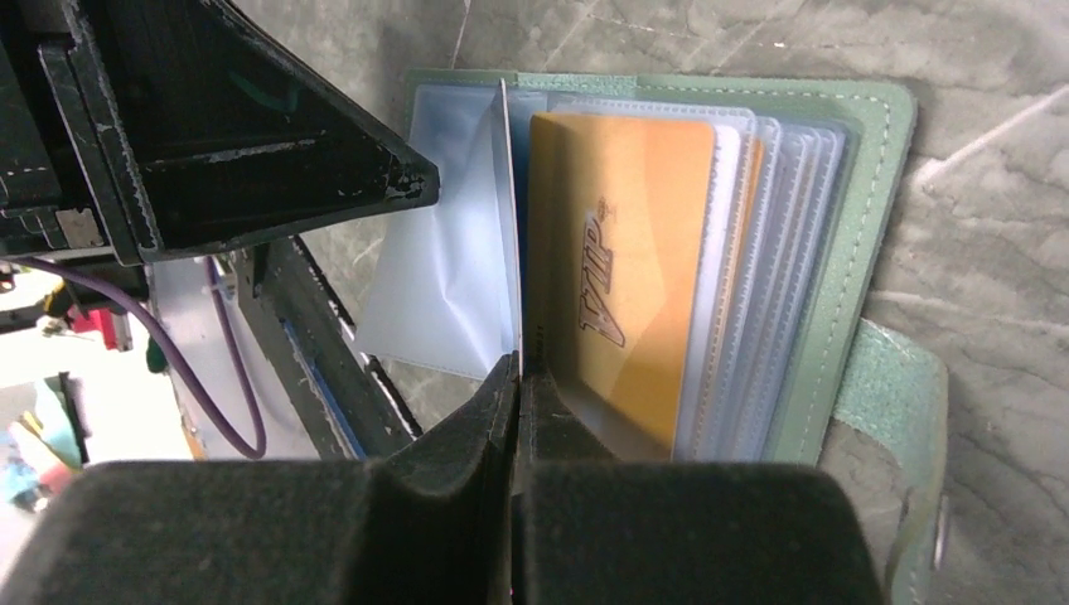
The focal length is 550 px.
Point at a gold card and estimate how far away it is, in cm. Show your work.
Location: (622, 169)
Endpoints: (604, 402), (624, 117)
Apparent size = sqrt((624 - 604)**2 + (402 - 117)**2) = 286 px
True size ~ 6.6 cm
Distance = focal length * true size / apparent size = 550 * 6.6 / 286 = 12.7 cm
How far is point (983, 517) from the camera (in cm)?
9.6
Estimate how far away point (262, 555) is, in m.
0.030
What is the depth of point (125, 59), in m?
0.126
